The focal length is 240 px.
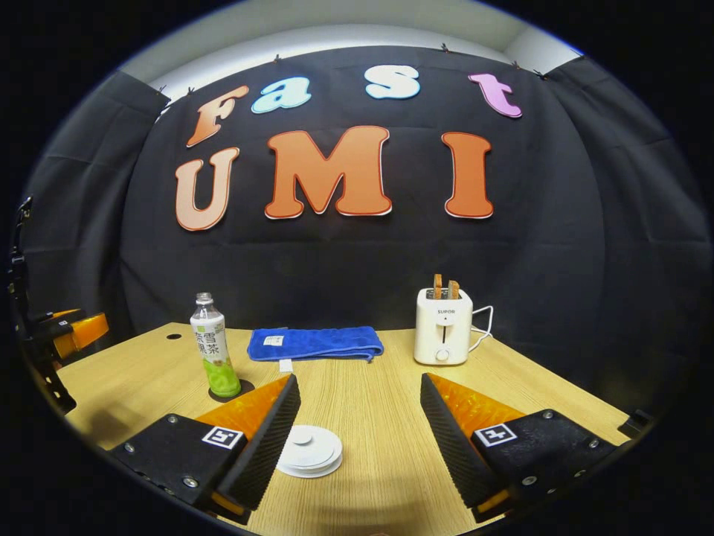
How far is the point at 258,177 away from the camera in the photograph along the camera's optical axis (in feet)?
2.268

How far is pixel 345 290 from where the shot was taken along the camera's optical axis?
764 millimetres

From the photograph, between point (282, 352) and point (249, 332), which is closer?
point (282, 352)

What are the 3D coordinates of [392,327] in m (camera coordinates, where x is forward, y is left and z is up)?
(0.785, -0.120, -0.227)

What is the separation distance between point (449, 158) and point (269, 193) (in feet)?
2.016

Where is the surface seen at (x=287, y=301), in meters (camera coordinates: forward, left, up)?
(0.755, 0.228, -0.122)

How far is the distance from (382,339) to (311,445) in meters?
0.563

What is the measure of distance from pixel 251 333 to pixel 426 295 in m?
0.586

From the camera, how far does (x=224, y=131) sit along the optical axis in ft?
2.209

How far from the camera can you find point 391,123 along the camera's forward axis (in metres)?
0.687

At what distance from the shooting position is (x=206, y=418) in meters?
0.073

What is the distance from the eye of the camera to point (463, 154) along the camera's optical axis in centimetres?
68.2

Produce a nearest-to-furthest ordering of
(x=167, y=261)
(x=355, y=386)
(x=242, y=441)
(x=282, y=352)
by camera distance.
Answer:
(x=242, y=441) → (x=355, y=386) → (x=282, y=352) → (x=167, y=261)

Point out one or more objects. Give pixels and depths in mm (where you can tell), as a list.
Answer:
- dark coaster [247,387]
- teacup [309,450]: 179 mm

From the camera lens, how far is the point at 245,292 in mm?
733

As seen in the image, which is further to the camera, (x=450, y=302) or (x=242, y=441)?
(x=450, y=302)

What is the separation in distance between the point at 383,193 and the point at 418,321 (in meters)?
0.448

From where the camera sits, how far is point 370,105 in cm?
68.1
